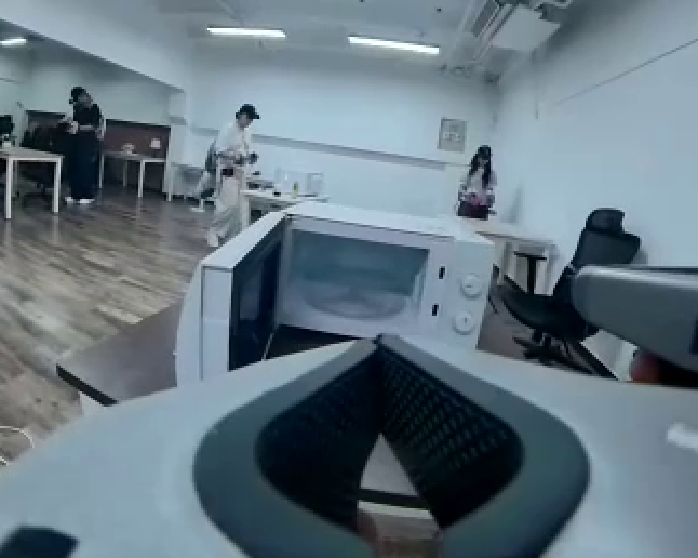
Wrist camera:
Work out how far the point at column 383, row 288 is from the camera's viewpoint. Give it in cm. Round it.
81 cm

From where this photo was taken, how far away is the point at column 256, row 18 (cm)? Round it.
374 cm

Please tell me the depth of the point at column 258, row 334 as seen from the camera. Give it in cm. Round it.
51 cm

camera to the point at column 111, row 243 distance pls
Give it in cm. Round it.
304 cm

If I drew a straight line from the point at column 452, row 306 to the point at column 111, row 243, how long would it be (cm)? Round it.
362 cm

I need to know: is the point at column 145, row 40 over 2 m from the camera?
Yes

